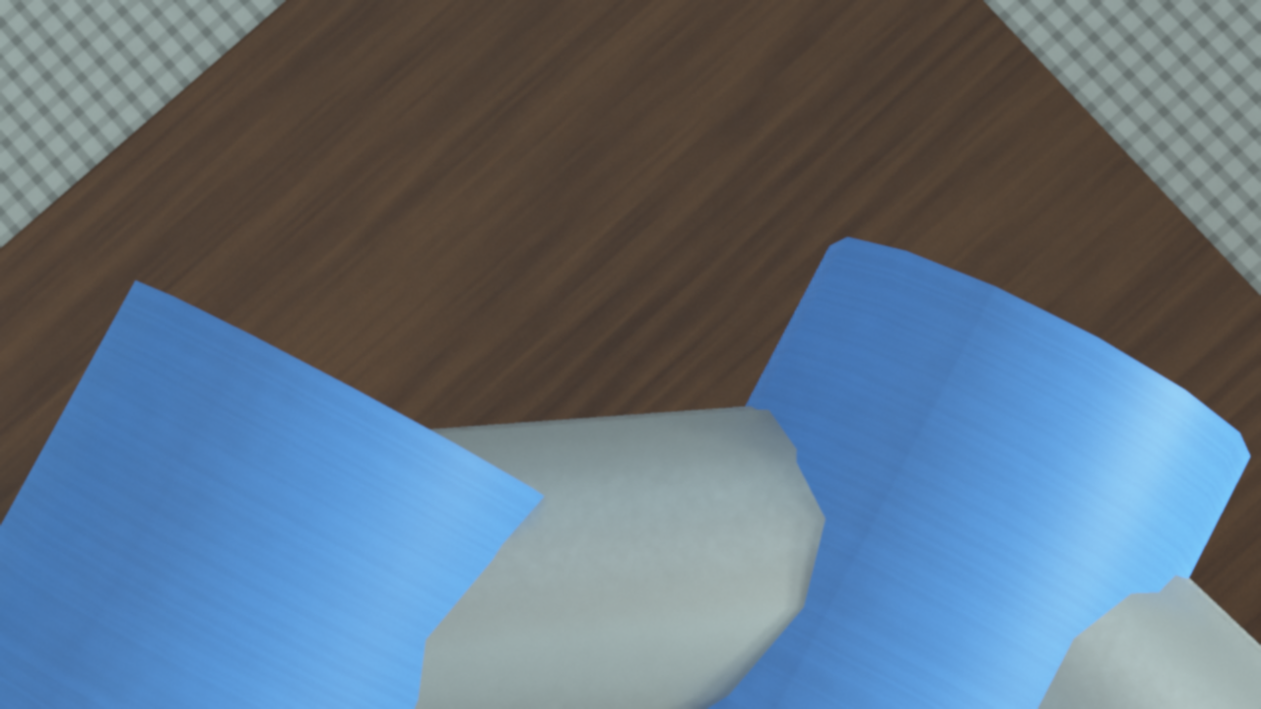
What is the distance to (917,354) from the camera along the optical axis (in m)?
0.630

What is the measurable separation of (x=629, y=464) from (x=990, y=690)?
87 millimetres

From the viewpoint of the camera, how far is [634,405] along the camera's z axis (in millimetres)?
1042

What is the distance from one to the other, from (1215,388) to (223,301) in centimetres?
34.3

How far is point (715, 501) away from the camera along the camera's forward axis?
2.054 ft

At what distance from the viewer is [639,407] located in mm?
1042

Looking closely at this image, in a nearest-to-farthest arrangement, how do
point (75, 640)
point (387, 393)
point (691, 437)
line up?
point (75, 640) → point (691, 437) → point (387, 393)

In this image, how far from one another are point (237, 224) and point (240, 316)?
0.108ft

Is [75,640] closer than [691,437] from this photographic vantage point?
Yes

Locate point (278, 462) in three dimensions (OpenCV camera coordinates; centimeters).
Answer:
(-6.8, 2.1, 59.0)

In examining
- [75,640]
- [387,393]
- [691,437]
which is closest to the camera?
[75,640]

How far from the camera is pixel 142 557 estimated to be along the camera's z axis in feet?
1.936

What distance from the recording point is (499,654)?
610 millimetres

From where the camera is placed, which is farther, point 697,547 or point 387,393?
point 387,393

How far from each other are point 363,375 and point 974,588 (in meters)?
0.465

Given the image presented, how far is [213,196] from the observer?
41.97 inches

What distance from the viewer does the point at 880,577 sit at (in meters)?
0.619

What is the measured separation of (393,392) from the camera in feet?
3.445

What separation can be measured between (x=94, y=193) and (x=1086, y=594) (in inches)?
21.13

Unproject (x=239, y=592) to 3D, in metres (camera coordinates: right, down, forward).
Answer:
(-0.076, 0.046, 0.587)

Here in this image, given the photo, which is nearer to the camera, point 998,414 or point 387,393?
point 998,414

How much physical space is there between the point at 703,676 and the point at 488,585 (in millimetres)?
49

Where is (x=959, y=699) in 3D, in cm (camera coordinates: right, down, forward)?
(6.7, 7.0, 61.8)
